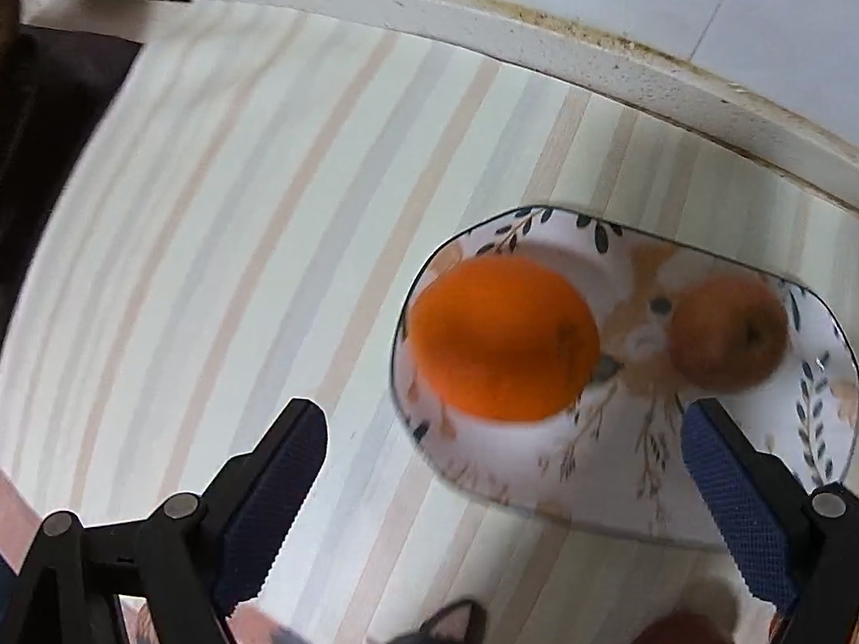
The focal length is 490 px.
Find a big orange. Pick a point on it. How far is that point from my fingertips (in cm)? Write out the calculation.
Where the fingertips would meet: pixel (498, 393), depth ≈ 13.1 cm
Big orange: pixel (504, 338), depth ≈ 18.9 cm
Forward = object depth - fingertip depth = 18.9 - 13.1 = 5.8 cm
Right of the fingertips ≈ 0.2 cm
Down from the fingertips ≈ -0.6 cm
Distance = √(forward² + right² + down²) = √(5.8² + 0.2² + (-0.6)²) = 5.8 cm
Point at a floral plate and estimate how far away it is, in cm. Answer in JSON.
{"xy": [602, 464], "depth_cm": 23.7}
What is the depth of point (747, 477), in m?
0.07
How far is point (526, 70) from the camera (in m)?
0.31
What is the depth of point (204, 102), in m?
0.30
